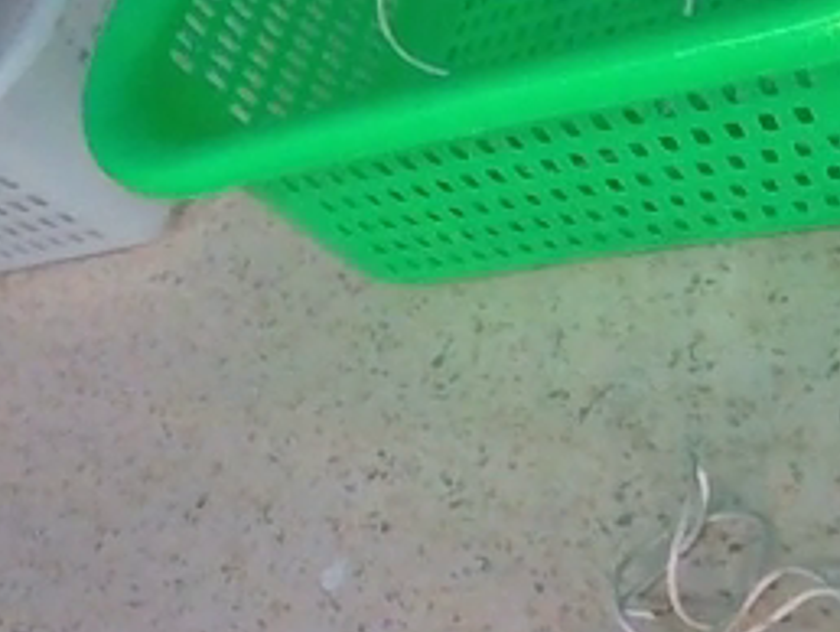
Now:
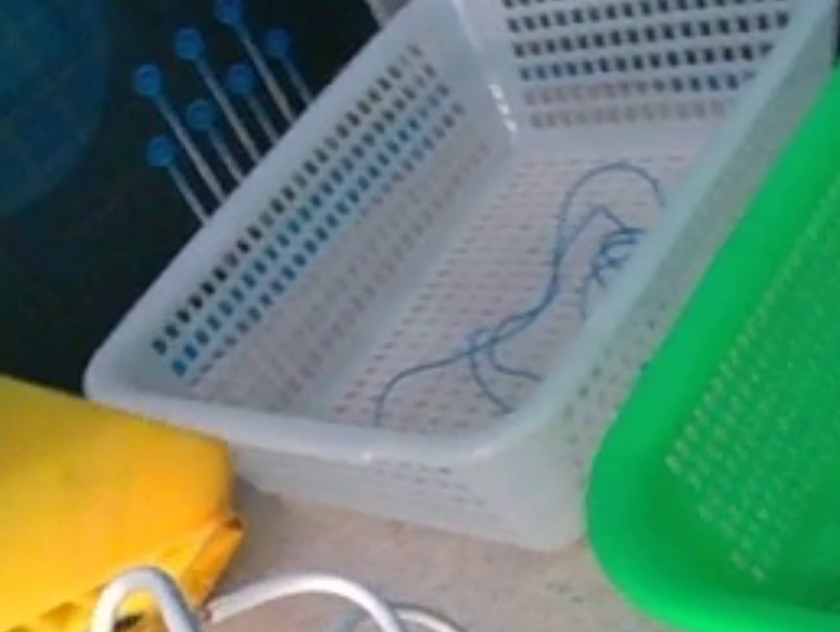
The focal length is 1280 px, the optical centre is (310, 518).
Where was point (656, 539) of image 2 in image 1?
[162, 129]
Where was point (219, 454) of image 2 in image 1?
moved
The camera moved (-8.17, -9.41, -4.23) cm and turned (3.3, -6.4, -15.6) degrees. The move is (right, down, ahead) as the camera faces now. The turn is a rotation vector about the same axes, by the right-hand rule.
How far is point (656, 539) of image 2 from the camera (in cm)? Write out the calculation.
Match in image 1: (162, 129)
Lens distortion: small
Without the rotation = (162, 129) rotated by (-3.3, 6.4, 15.6) degrees = (403, 202)
Shift in y = 202 − 539 = -337 px
Pixels from centre = 202 − 518 = -316 px
Depth = (focal length × move down − pixels from centre × move ahead) ÷ shift = (1280 × (-9.41) − (-316) × (-4.23)) ÷ (-337) = (-12044.8 − 1336.68) ÷ (-337) = -13381.48 ÷ (-337) = 39.7 cm
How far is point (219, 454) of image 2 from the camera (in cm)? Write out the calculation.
Match in image 1: it moved, so can't triangulate
Estimated depth ≈ 22.4 cm
